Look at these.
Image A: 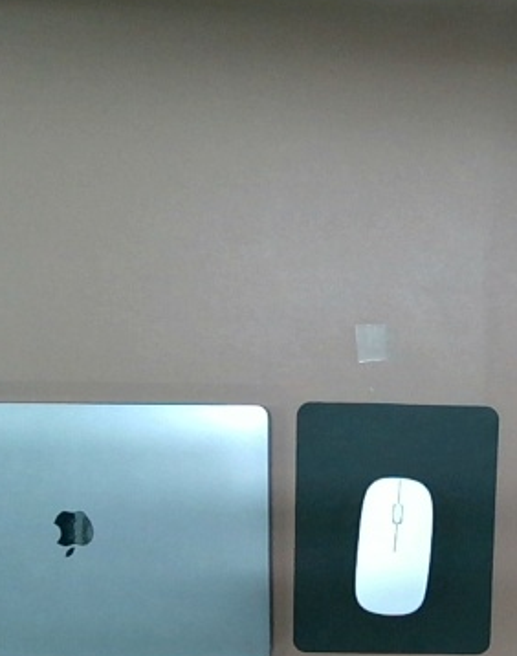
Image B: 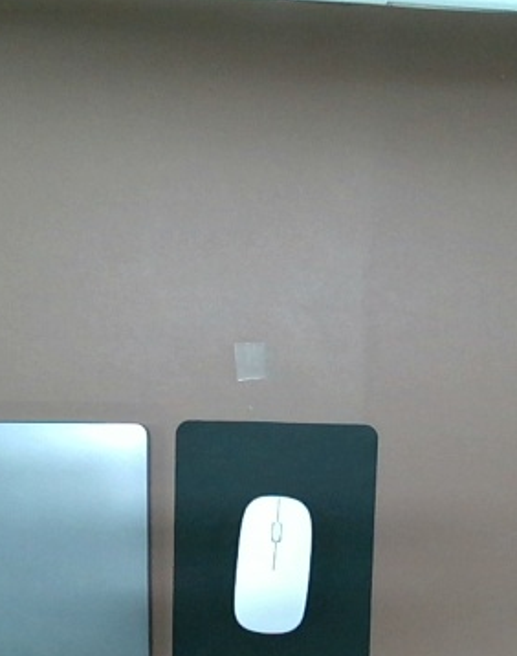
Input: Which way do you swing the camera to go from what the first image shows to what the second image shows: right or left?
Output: Right.
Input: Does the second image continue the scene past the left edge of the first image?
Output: No.
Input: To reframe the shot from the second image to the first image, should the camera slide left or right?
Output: Left.
